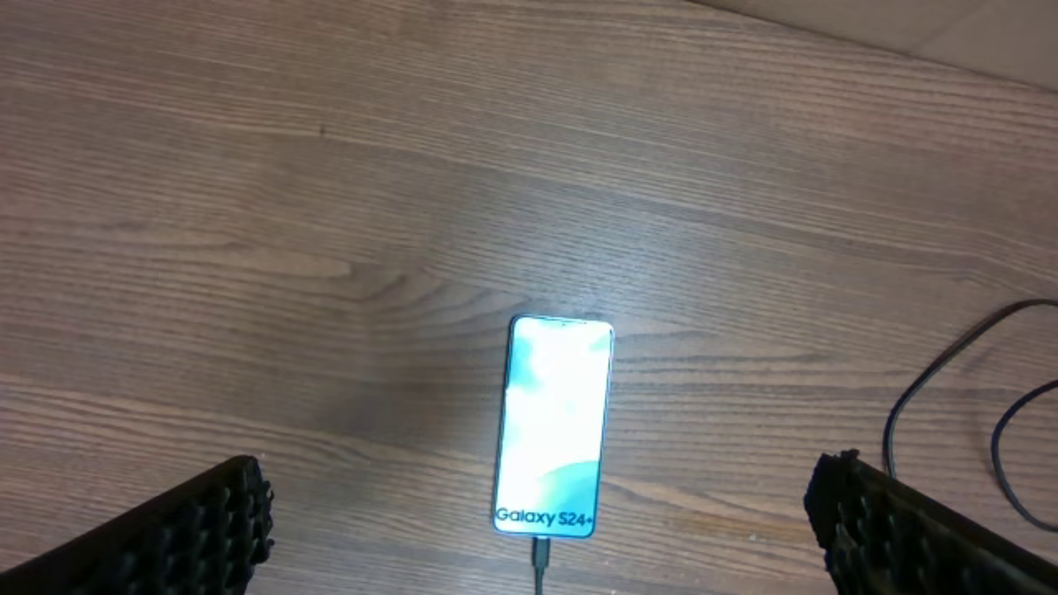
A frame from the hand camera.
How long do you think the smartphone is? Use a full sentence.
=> A ruler laid along the smartphone would read about 15.7 centimeters.
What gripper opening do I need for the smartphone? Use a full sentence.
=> A grasp on the smartphone requires a jaw opening of about 7.5 centimeters.
